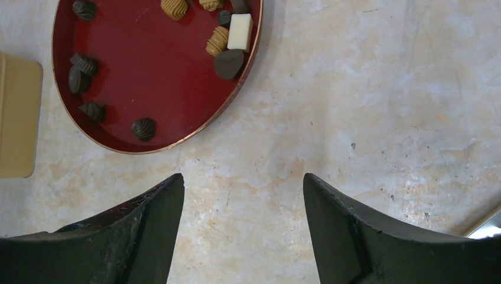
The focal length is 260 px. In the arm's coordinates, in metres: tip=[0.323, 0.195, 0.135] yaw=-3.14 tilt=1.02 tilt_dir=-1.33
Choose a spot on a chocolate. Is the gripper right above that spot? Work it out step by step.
Chocolate: pixel (228, 61)
Spot straight below the gripper: (286, 176)
Error right in the image: about -0.053 m
Error up in the image: about 0.116 m
Image right, in the arm's axes = (cos(yaw), sin(yaw)) = (cos(-3.14), sin(-3.14)) = (-1.000, -0.002)
Image up, in the arm's axes = (-sin(yaw), cos(yaw)) = (0.002, -1.000)
Move = error right * image right + error up * image up = -0.053 * (-1.000, -0.002) + 0.116 * (0.002, -1.000) = (0.053, -0.116) m
New position = tip + move = (0.323, 0.195) + (0.053, -0.116) = (0.376, 0.079) m
Distance to move = sqrt(0.053^2 + (-0.116)^2) = 0.128 m
Lined up (within 0.02 m)? 0.128 >= 0.02, so no
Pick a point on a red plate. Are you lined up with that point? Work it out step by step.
Red plate: pixel (157, 82)
Spot straight below the gripper: (286, 176)
Error right in the image: about -0.159 m
Error up in the image: about 0.112 m
Image right, in the arm's axes = (cos(yaw), sin(yaw)) = (cos(-3.14), sin(-3.14)) = (-1.000, -0.002)
Image up, in the arm's axes = (-sin(yaw), cos(yaw)) = (0.002, -1.000)
Move = error right * image right + error up * image up = -0.159 * (-1.000, -0.002) + 0.112 * (0.002, -1.000) = (0.159, -0.112) m
New position = tip + move = (0.323, 0.195) + (0.159, -0.112) = (0.482, 0.083) m
Distance to move = sqrt(0.159^2 + (-0.112)^2) = 0.194 m
Lined up (within 0.02 m)? 0.194 >= 0.02, so no
